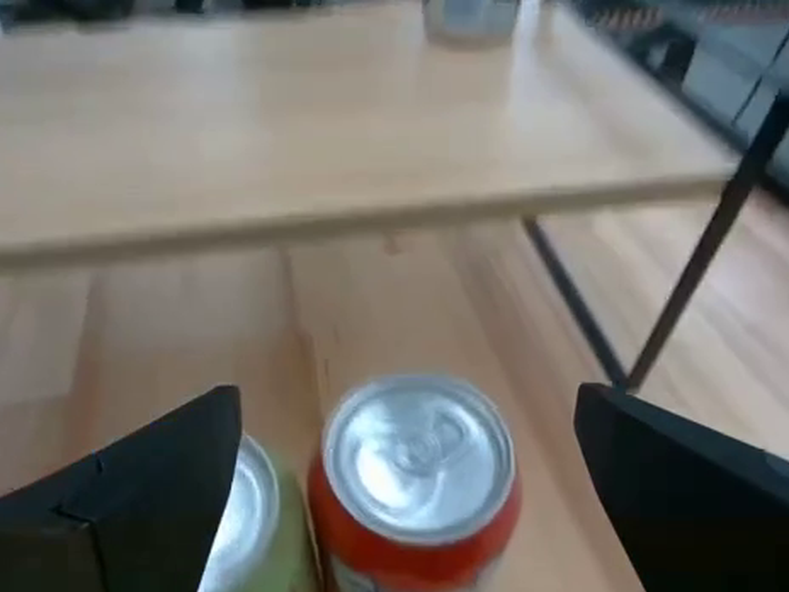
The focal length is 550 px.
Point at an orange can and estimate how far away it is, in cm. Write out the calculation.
Position in the image: (414, 495)
Endpoints: (308, 494), (519, 494)
Apparent size = 519 - 308 = 211 px
Physical size ≈ 6.0 cm
Depth = focal length × physical size / apparent size = 550 × 6.0 / 211 = 15.6 cm
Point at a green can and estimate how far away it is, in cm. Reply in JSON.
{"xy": [259, 579], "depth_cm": 14.3}
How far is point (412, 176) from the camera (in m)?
0.216
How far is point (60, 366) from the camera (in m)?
0.329
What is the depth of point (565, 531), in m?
0.260
